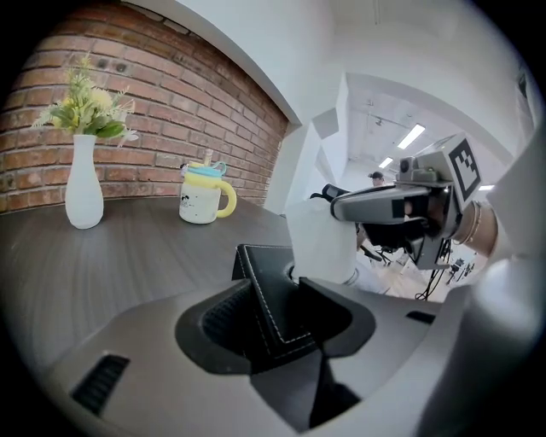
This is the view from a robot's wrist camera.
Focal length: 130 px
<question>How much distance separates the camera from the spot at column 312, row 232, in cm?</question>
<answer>13.4 centimetres</answer>
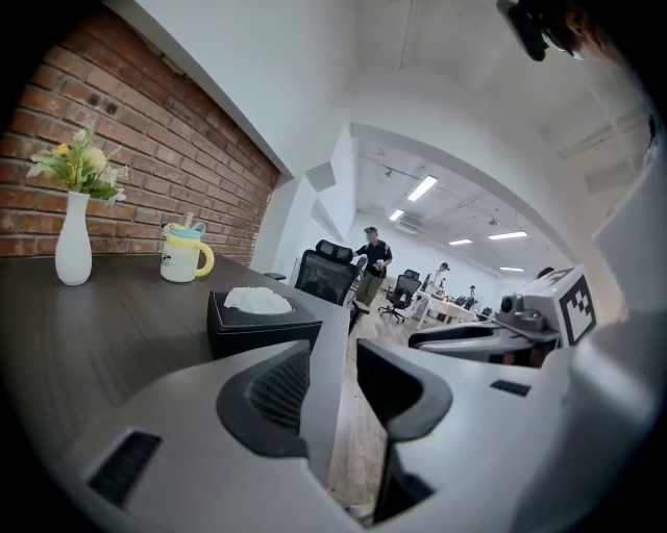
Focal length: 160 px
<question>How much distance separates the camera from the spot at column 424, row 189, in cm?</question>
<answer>293.3 centimetres</answer>
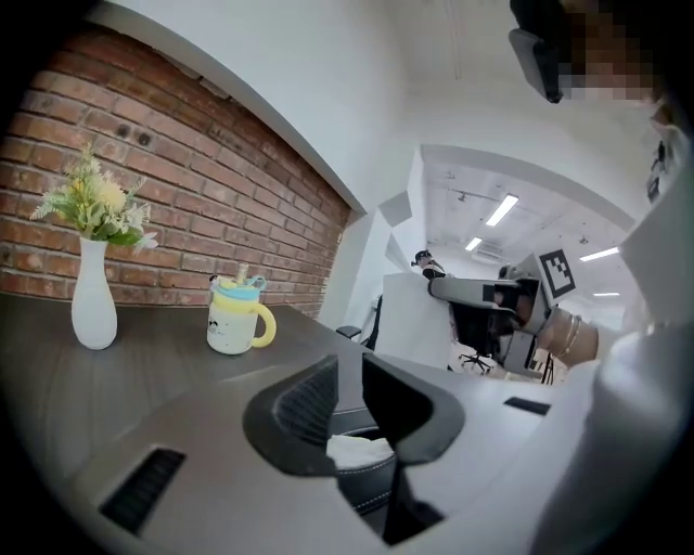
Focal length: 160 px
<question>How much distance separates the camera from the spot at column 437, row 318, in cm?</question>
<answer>18.0 centimetres</answer>
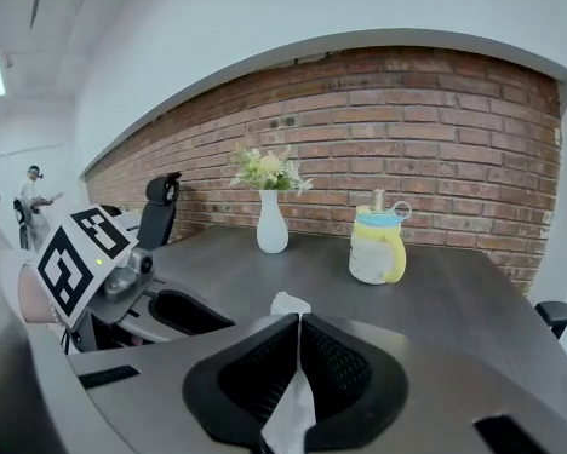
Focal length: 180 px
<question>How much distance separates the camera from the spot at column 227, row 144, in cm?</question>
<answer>80.1 centimetres</answer>
